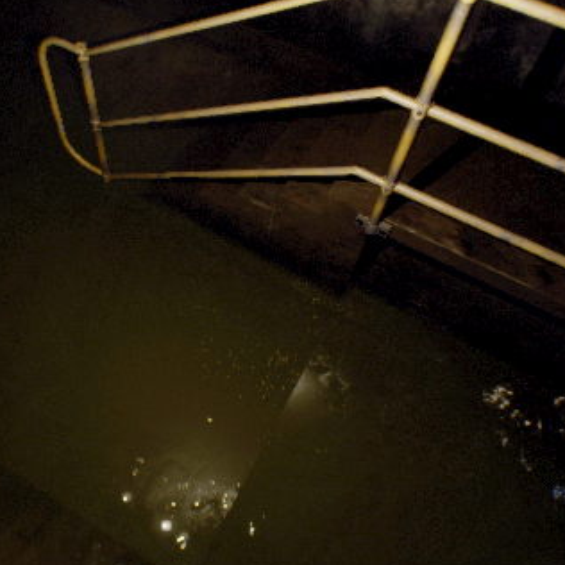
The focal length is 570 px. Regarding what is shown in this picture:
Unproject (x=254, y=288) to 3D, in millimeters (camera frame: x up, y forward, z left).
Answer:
(-32, 3667, 184)

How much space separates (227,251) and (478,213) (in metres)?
1.53

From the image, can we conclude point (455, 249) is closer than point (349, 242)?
Yes

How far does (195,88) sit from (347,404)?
245 centimetres

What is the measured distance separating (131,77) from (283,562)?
10.9 feet

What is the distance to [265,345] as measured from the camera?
3.48 meters

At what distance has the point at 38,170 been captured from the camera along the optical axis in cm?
393

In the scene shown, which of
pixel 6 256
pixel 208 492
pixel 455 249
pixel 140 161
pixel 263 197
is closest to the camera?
pixel 455 249

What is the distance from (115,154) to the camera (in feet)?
12.8

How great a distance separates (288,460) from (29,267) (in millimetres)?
1965

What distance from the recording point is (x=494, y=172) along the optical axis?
10.1 feet

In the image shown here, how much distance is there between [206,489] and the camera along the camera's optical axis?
3.03 m

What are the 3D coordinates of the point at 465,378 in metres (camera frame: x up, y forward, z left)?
(-0.55, 3.41, -1.06)

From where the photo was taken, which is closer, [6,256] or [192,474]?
[192,474]

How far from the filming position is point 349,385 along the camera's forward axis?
3415 millimetres

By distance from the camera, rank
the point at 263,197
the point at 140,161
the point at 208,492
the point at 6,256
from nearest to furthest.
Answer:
the point at 208,492 → the point at 263,197 → the point at 6,256 → the point at 140,161

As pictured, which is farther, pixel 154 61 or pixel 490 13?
pixel 154 61

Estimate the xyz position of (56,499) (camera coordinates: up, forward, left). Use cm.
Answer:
(-108, 291, 114)

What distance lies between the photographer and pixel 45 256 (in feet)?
11.8

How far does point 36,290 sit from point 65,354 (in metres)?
0.48

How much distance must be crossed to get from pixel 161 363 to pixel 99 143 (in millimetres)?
1380

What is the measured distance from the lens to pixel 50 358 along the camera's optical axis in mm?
3266

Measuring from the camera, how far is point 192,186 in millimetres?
3493
